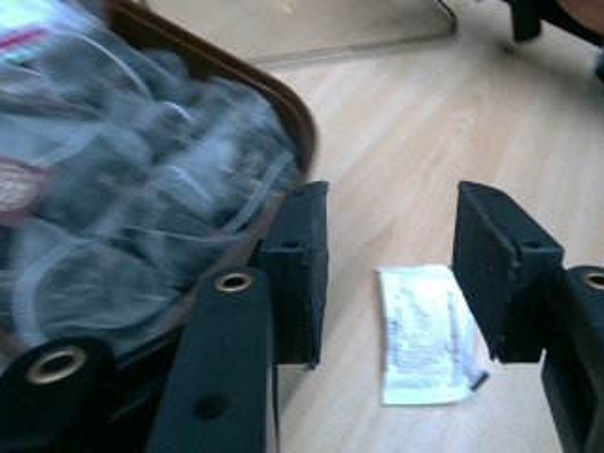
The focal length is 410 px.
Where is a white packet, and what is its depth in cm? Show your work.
Pixel: (433, 374)
Opposite edges: (430, 265), (436, 402)
Size in pixels = √((436 - 430)² + (402 - 265)²) = 137 px
Actual size ≈ 6.5 cm
Depth = focal length × actual size / size in pixels = 410 × 6.5 / 137 = 19.5 cm
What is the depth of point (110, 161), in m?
0.142
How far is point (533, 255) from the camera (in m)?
0.077
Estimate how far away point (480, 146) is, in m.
0.284
